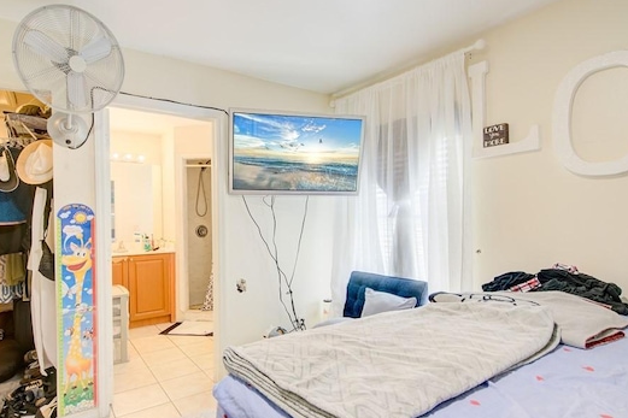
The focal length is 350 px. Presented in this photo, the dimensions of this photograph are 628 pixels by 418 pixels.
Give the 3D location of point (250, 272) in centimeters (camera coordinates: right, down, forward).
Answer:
(-55, 55, 290)

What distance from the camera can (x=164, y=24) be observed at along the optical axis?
2.07 meters

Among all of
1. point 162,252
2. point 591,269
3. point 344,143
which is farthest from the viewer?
point 162,252

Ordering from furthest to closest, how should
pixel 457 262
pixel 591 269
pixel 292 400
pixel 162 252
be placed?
pixel 162 252
pixel 457 262
pixel 591 269
pixel 292 400

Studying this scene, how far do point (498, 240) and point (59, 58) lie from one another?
2650mm

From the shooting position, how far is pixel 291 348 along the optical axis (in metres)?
1.13

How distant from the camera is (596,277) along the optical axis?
187 cm

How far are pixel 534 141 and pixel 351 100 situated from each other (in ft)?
5.19

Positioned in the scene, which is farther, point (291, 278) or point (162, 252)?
point (162, 252)

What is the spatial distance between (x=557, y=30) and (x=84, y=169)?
114 inches

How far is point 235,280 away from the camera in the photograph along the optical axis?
2.81 m

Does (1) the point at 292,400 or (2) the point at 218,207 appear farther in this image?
(2) the point at 218,207

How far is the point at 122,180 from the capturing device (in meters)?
4.24

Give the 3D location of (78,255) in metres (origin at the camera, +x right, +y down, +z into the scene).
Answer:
(-1.48, 0.30, 2.06)

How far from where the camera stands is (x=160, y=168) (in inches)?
182

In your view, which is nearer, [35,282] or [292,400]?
[292,400]

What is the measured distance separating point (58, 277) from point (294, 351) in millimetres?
1739

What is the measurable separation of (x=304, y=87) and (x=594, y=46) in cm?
205

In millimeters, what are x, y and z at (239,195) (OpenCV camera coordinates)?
(-618, -104, 2786)

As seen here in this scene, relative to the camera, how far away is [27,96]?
9.20 feet

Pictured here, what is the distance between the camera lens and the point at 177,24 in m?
2.08

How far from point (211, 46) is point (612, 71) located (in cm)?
228

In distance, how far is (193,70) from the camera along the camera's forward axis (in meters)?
2.63
